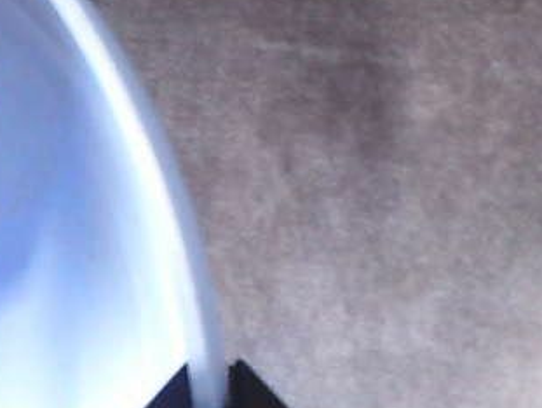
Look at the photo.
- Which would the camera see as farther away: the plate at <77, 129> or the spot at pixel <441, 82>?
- The spot at pixel <441, 82> is deeper.
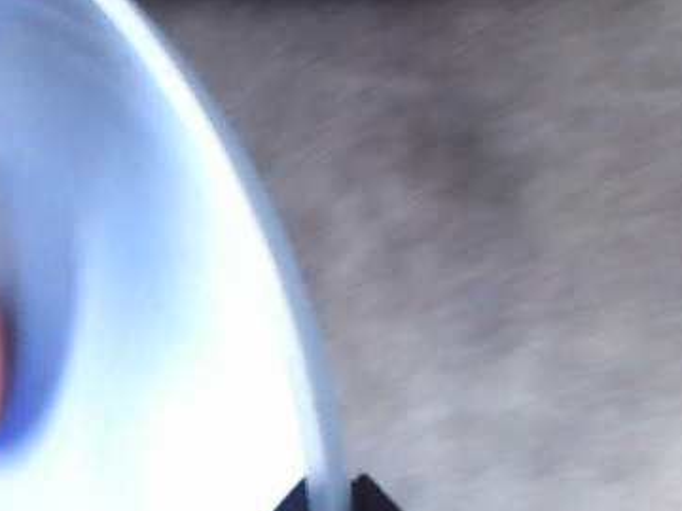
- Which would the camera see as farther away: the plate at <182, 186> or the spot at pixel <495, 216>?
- The spot at pixel <495, 216> is deeper.
